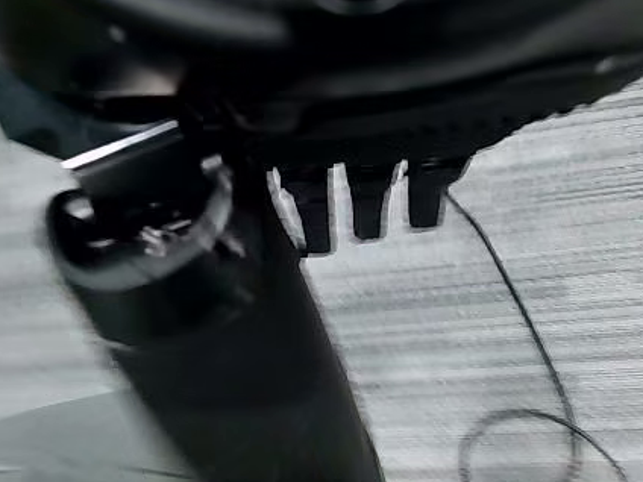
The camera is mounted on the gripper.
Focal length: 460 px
Judging from the image, how far is pixel (323, 128) from pixel (102, 316)? I need it in metres. 0.041 metres
For this photo, is pixel (642, 475) or pixel (167, 288) closer to the camera? pixel (167, 288)
is the camera less than 0.04 metres away from pixel (102, 316) no
Depth reading at pixel (323, 128)? I need it in metres. 0.064 metres
Estimate depth: pixel (9, 340). I need it in metres. 0.692 metres
Distance between pixel (9, 340) and pixel (167, 288) please
I need it in metres. 0.793 metres
How far is pixel (361, 337) from where the picture was taken? I need it in metres. 0.600 metres
